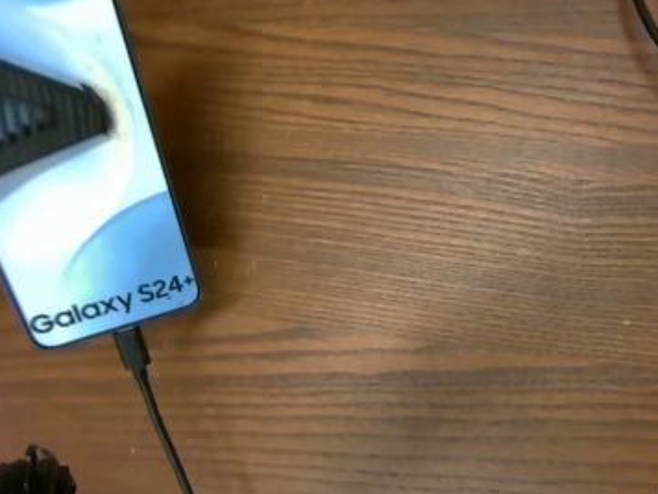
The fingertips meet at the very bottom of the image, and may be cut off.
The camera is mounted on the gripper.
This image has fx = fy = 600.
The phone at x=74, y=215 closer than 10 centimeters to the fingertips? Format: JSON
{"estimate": false}
